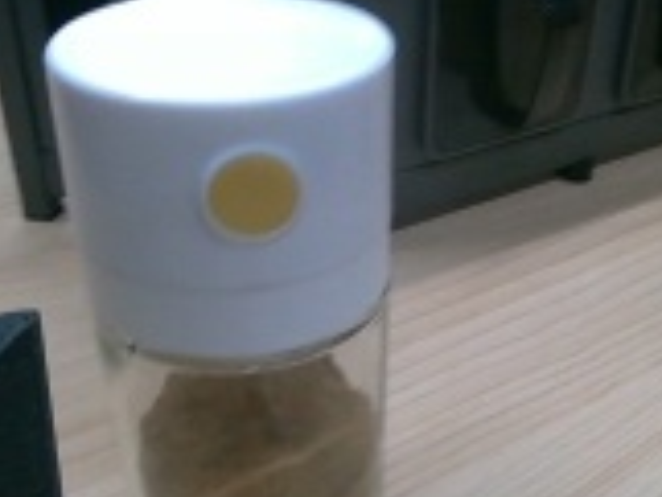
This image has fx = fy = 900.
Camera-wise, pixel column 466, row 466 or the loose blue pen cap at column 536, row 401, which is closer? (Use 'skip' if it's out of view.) skip
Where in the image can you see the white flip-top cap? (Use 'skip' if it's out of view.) column 232, row 297
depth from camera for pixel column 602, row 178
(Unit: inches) Roughly 16.6 inches
